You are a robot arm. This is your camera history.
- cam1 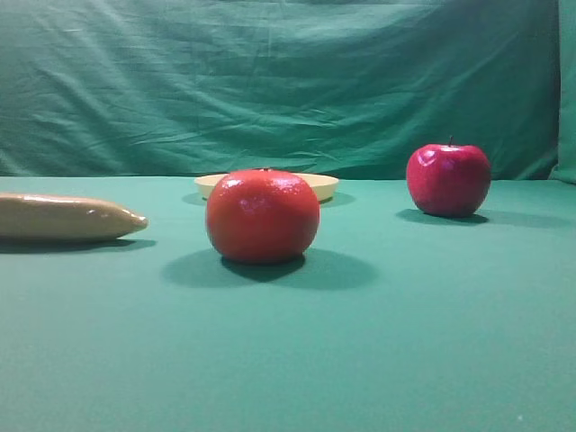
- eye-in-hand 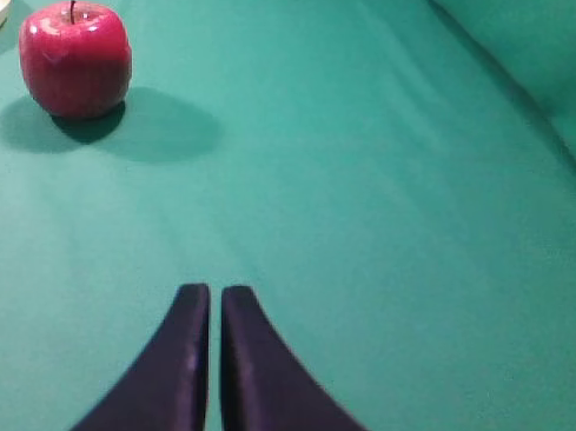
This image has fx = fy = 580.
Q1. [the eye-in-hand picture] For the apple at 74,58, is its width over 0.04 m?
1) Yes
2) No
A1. 1) Yes

